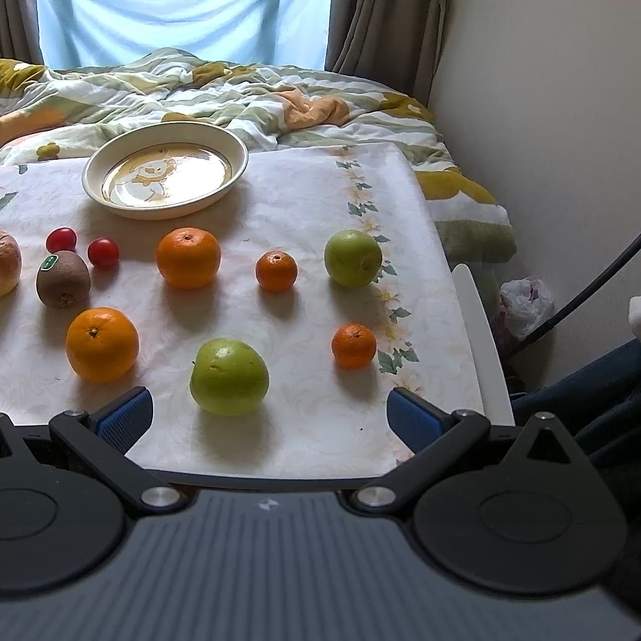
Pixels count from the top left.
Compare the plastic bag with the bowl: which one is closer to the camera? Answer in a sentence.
That would be the bowl.
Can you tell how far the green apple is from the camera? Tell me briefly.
22.9 cm, roughly.
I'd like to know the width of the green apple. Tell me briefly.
Just about 5.2 cm.
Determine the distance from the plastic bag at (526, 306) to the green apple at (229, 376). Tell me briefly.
Somewhere around 75.5 cm.
